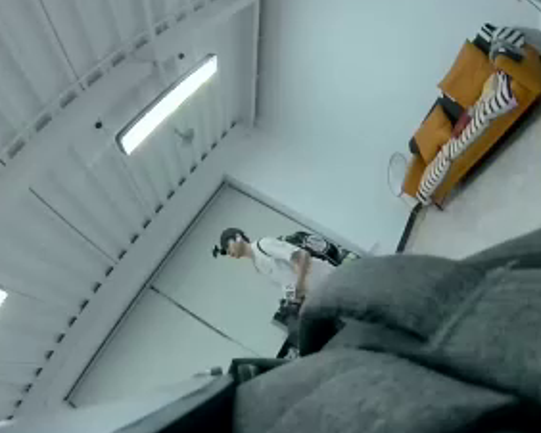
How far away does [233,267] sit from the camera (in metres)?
3.282

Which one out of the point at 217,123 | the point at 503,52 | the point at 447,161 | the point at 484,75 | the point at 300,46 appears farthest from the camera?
the point at 217,123

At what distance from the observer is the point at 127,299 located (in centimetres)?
286.4

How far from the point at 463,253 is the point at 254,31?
2.835m

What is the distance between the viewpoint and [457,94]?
82.99 inches

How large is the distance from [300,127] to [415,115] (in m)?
1.448

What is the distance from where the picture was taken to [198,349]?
2.854m

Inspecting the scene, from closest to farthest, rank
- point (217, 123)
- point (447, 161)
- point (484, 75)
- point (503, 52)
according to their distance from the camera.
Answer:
point (503, 52) < point (484, 75) < point (447, 161) < point (217, 123)

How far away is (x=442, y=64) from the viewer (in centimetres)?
221.1

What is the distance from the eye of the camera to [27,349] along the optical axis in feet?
6.758

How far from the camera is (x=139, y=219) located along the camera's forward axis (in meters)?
2.972

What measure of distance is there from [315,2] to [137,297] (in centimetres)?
349.9

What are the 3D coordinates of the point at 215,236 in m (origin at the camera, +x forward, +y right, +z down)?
(3.416, -0.653, 0.236)

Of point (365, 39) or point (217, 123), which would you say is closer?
point (365, 39)

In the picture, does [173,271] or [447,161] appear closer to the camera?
[447,161]

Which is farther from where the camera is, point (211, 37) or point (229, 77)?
point (229, 77)

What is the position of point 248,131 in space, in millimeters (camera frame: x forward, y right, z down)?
(3962, -305, -1184)

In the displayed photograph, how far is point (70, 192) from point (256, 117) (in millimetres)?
2666

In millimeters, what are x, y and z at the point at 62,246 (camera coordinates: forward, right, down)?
(2090, -1710, 219)

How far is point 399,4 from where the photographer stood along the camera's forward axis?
2022 millimetres

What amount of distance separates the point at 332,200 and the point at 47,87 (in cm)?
314.5

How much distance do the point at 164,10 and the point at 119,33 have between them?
0.434m

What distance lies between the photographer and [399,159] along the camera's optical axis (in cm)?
320.1
